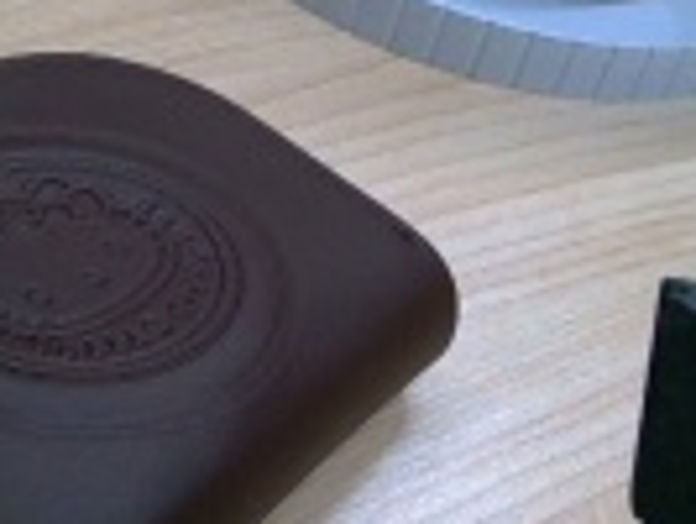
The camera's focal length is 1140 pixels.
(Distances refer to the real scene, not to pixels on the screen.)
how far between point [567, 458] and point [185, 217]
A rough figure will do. 8 cm
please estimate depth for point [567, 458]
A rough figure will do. Its depth is about 19 cm.
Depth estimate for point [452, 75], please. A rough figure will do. I'd estimate 28 cm.
